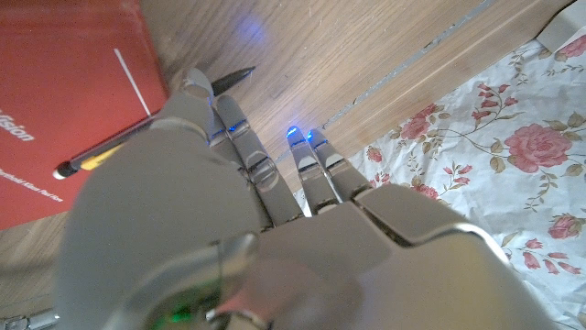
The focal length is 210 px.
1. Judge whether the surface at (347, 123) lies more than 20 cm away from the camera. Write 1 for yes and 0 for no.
1
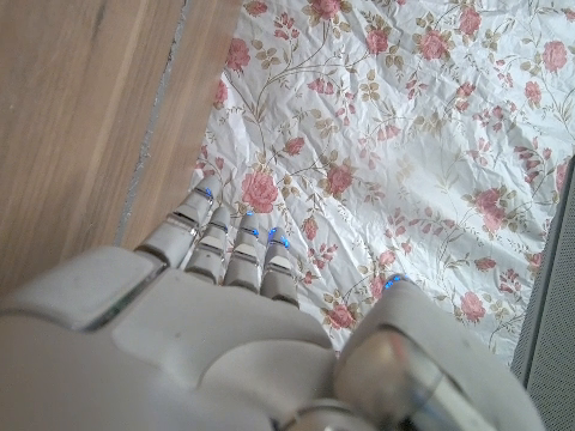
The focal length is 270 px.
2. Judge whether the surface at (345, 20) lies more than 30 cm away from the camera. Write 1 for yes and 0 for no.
1
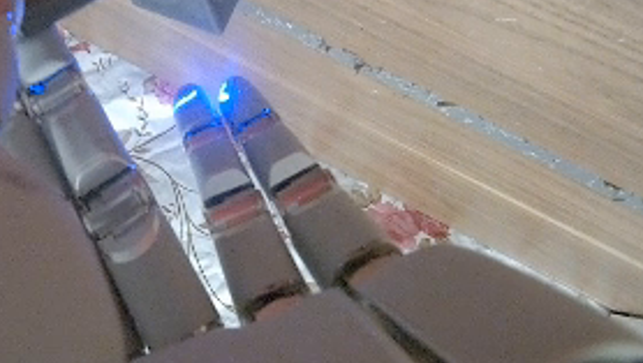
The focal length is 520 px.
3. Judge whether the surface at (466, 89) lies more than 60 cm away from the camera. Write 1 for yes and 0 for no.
0
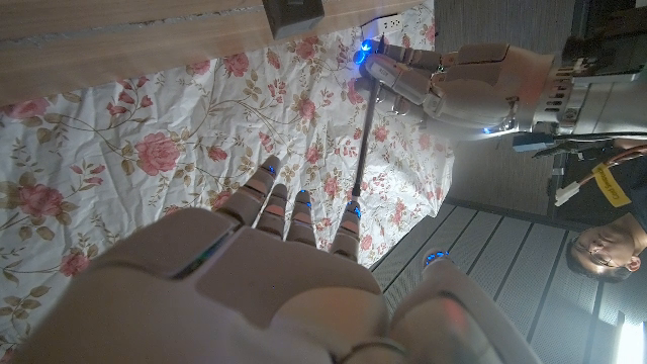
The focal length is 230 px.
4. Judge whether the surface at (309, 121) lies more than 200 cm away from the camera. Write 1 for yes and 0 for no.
0
